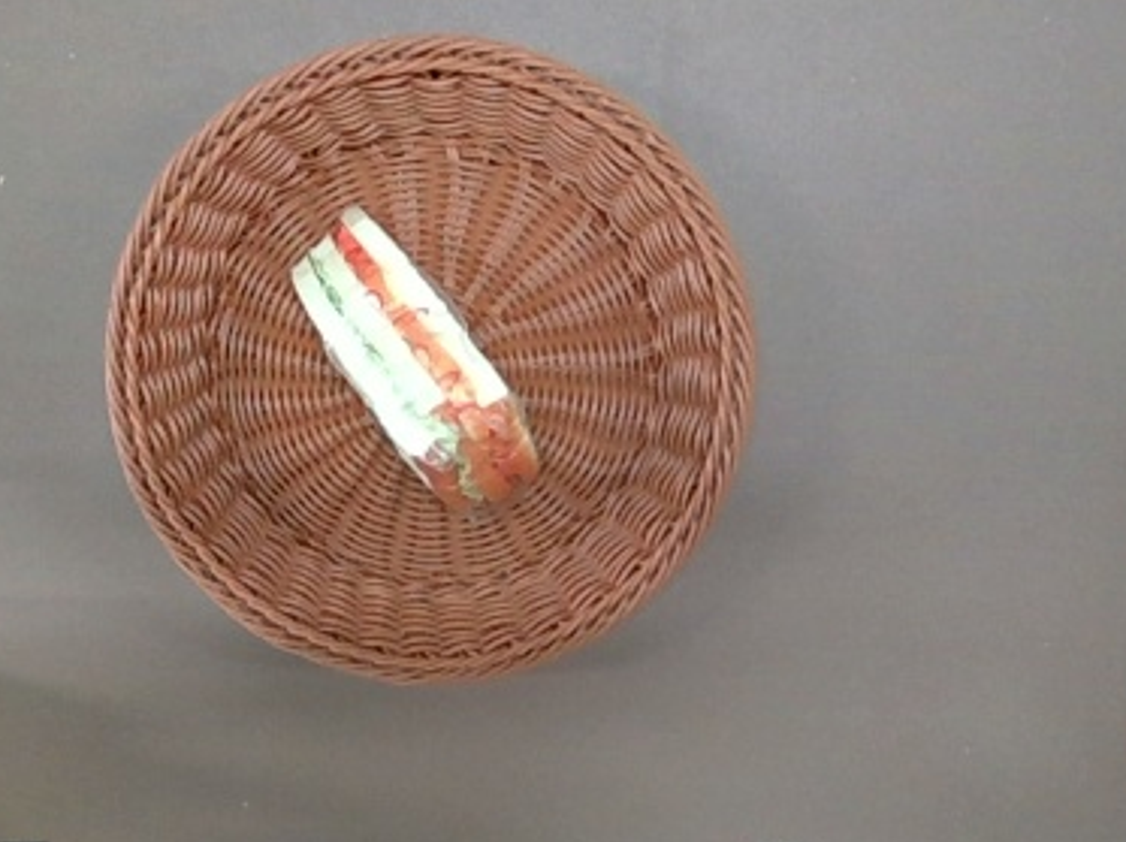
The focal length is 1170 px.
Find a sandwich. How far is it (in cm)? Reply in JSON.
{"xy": [415, 357], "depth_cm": 47.8}
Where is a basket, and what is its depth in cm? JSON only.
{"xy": [221, 230], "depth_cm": 55.0}
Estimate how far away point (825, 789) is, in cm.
62.9
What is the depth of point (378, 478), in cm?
58.3
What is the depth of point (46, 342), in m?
0.58
